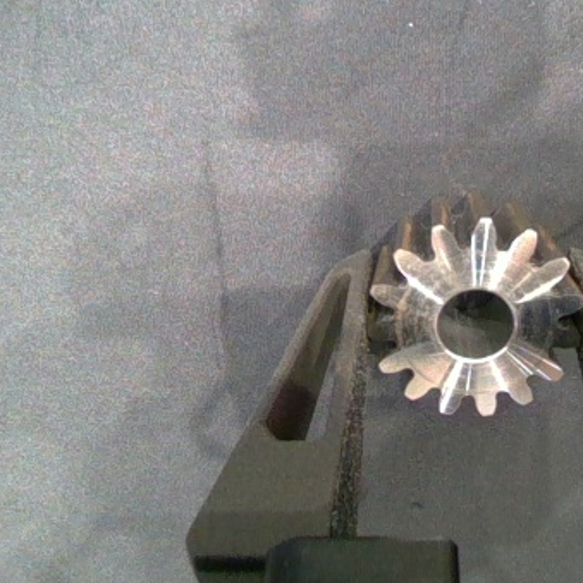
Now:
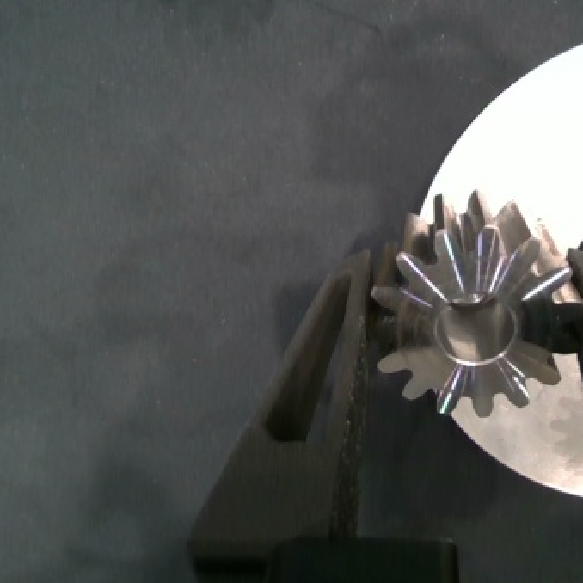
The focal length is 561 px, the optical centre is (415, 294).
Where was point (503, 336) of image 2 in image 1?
moved
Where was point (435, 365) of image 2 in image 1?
moved
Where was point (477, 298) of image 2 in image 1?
moved
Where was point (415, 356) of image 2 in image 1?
moved
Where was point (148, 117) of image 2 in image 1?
out of view
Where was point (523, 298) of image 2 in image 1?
moved
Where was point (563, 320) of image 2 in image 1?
on the gripper
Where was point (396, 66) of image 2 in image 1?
out of view
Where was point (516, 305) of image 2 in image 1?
moved
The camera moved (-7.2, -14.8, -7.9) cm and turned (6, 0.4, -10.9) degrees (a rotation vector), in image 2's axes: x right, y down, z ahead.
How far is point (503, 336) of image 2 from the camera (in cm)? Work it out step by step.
Same point in image 1: it moved, so can't triangulate
Depth ≈ 10.7 cm
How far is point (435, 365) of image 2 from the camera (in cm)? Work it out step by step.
Same point in image 1: it moved, so can't triangulate
Depth ≈ 11.0 cm
